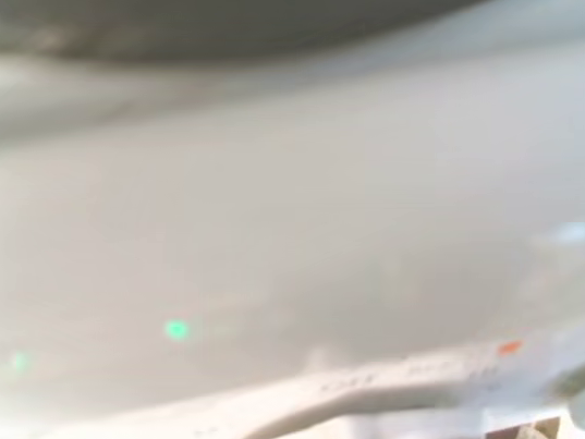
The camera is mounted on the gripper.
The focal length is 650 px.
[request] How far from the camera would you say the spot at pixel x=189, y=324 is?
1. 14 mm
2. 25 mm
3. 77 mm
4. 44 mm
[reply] 3. 77 mm
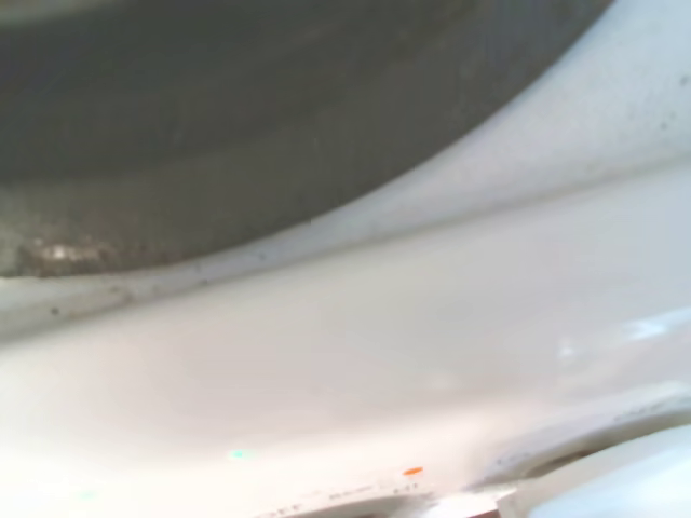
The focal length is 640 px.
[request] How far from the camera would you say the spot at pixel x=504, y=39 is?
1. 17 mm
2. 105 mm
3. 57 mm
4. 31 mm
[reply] 2. 105 mm
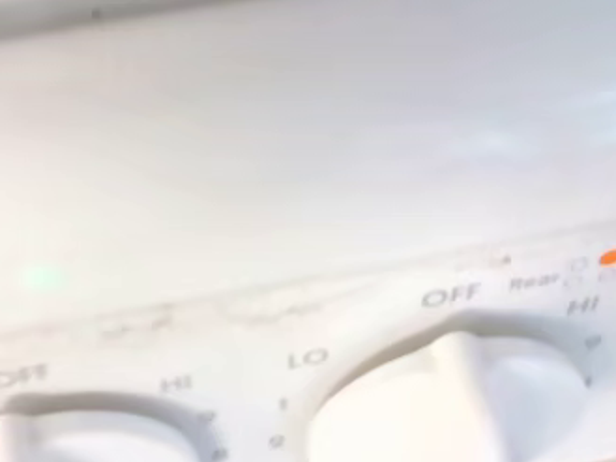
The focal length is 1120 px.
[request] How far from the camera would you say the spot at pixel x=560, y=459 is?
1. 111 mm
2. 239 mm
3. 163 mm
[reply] 2. 239 mm
